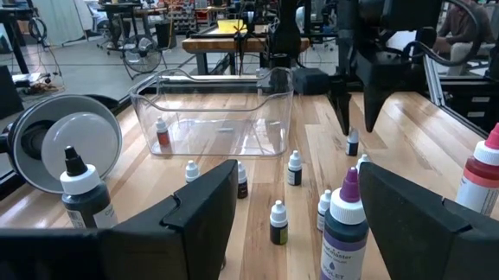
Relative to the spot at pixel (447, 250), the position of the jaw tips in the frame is higher.
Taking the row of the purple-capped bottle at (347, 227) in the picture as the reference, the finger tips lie above it.
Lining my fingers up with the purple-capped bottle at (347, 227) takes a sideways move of 0.034 m right.
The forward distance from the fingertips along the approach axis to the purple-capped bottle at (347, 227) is 0.052 m.
